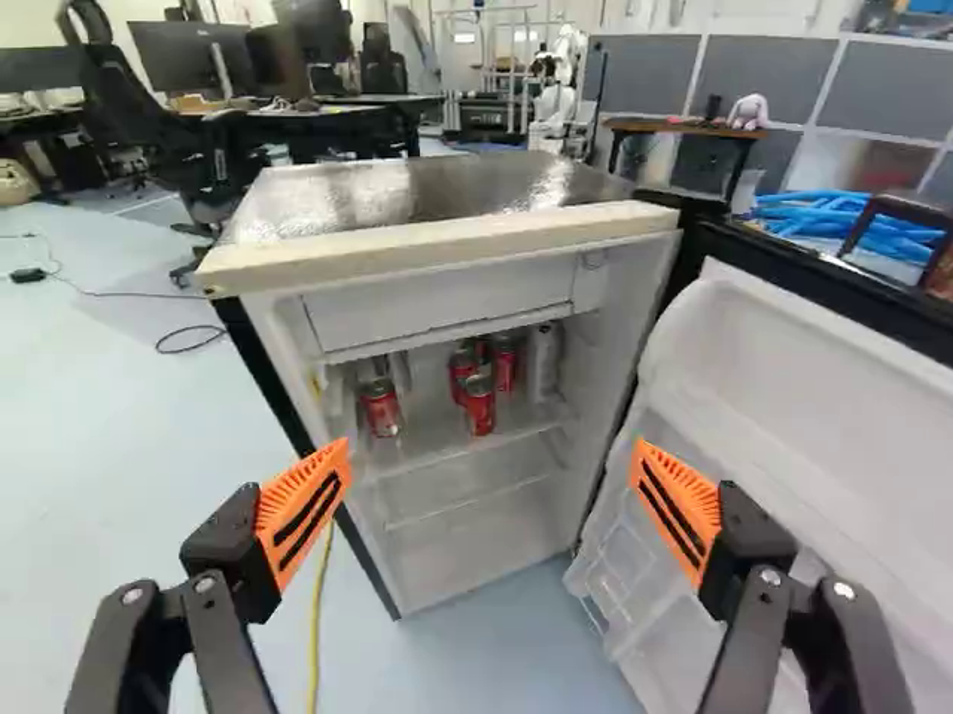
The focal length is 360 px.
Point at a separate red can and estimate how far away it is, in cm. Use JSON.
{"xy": [378, 394], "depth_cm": 58.7}
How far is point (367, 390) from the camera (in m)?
0.59
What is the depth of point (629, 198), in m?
0.39
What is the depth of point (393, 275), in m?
0.30
